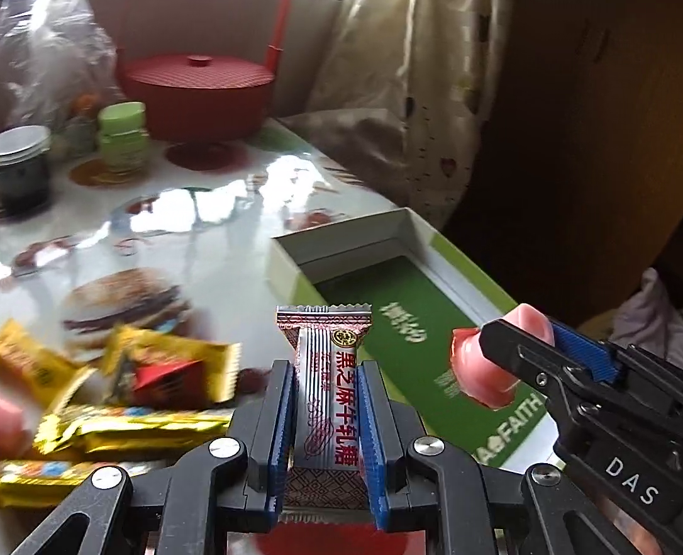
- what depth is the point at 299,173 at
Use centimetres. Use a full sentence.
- The distance between the lens and the point at 299,173 is 42 centimeters.
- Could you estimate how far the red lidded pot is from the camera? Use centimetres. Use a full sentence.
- The estimated depth of the red lidded pot from the camera is 39 centimeters.
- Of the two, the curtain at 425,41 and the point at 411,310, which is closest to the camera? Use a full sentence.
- Looking at the curtain at 425,41 and the point at 411,310, the camera sits closer to the point at 411,310.
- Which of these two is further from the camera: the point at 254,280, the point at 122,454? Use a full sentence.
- Of the point at 254,280 and the point at 122,454, the one with the larger depth is the point at 254,280.
